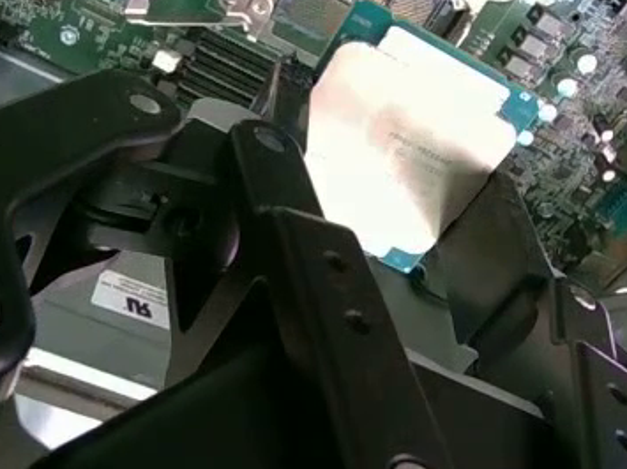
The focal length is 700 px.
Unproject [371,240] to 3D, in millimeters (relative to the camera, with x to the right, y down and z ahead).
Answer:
(14, 1, 162)

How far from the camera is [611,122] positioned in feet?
0.99

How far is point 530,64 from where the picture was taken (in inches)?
11.17

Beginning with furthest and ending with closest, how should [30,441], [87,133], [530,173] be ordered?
[530,173] → [87,133] → [30,441]

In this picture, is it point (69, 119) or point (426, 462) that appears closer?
point (426, 462)

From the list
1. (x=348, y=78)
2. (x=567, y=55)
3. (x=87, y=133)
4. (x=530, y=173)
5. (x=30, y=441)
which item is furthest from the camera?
(x=530, y=173)

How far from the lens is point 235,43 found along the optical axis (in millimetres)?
287

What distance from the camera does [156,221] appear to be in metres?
0.11

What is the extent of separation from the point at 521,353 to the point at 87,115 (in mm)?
78

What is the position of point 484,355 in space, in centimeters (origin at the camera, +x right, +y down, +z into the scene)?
(3.2, 2.2, 13.0)

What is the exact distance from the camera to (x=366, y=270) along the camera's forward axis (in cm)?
9.0

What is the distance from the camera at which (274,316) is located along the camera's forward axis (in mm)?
86

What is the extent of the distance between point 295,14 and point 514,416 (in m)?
0.22

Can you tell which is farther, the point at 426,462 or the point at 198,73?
the point at 198,73

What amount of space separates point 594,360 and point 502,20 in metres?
0.21

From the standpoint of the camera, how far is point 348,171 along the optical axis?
0.494 feet

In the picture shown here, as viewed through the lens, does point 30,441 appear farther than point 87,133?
No

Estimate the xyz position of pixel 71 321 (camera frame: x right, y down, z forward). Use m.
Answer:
(-0.073, 0.026, 0.212)

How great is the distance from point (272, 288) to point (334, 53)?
6.6 cm

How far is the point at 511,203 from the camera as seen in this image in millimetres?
145

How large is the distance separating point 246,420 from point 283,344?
0.01m

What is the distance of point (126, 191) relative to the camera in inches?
4.09

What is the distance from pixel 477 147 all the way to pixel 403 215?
0.02 m
